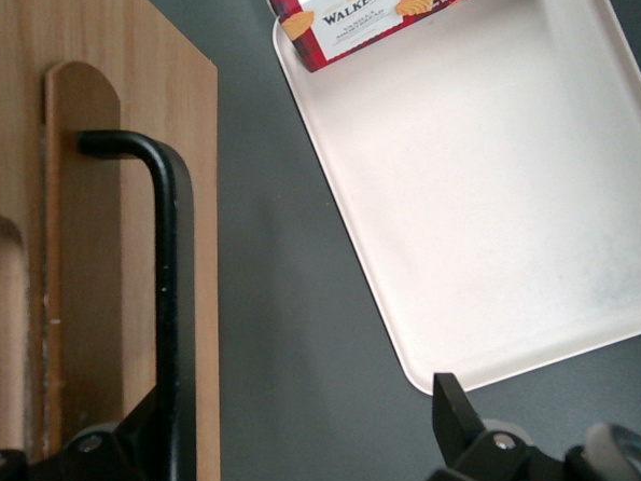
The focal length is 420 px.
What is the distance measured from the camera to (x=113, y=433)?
0.353 feet

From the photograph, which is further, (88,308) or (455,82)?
(455,82)

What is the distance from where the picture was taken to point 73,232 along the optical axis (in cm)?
13.2

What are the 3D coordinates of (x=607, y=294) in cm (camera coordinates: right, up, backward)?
(24.7, -4.7, -34.8)

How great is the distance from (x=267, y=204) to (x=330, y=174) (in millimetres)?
67

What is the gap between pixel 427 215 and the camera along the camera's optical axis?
0.374m

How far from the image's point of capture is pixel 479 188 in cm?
36.4

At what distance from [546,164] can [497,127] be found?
2.10 inches

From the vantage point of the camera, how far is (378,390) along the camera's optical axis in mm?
388

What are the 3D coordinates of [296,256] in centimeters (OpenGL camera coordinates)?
(-2.2, -1.5, -39.8)

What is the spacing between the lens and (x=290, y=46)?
38.7 cm

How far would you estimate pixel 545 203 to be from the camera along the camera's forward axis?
35.5cm

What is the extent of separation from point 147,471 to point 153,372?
0.206 ft

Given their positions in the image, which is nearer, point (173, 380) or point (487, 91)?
point (173, 380)

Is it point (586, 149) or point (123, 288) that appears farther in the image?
point (586, 149)

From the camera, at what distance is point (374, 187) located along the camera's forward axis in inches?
15.00

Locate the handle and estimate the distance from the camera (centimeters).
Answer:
(169, 302), 12.2 centimeters

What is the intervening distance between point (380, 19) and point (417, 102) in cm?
7.6
